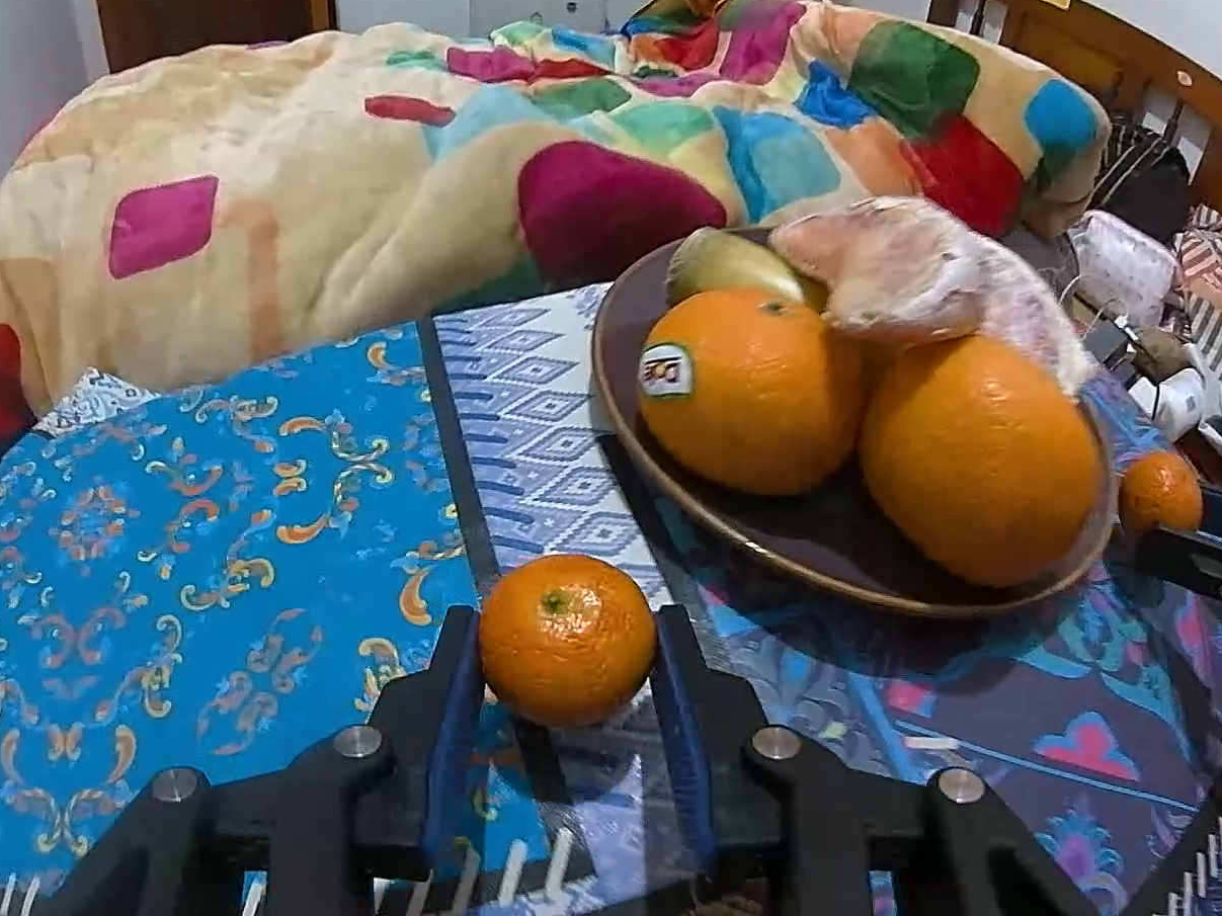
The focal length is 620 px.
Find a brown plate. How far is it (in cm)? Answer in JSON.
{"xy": [790, 539], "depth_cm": 15.0}
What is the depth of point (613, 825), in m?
0.118
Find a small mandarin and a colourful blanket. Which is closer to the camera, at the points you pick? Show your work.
Small mandarin: at (565, 638), depth ≈ 10.6 cm
Colourful blanket: at (466, 169), depth ≈ 36.5 cm
Compare the depths: 10.6 < 36.5
Answer: small mandarin
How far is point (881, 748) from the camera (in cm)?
12.6
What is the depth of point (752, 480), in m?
0.147
